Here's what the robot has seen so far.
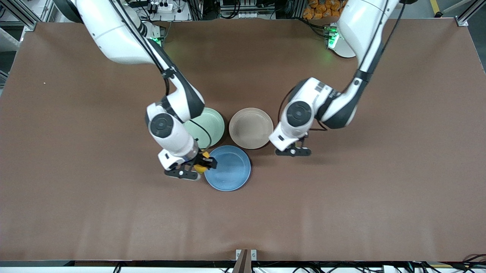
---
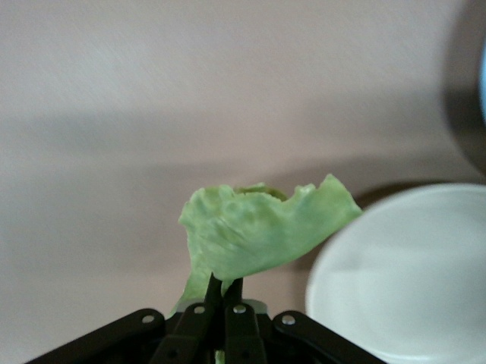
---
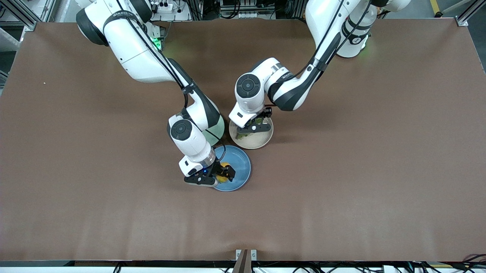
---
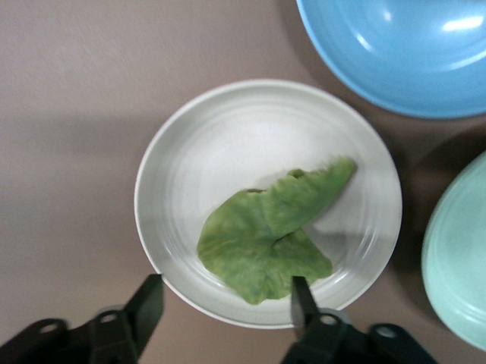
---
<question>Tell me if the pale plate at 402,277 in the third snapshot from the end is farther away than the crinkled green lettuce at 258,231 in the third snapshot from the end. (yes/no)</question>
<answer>yes</answer>
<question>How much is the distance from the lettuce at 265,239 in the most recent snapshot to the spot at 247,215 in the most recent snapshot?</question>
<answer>about 0.025 m</answer>
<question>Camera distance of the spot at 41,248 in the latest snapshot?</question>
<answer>about 0.274 m</answer>
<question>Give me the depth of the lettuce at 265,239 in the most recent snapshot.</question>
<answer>about 0.237 m</answer>
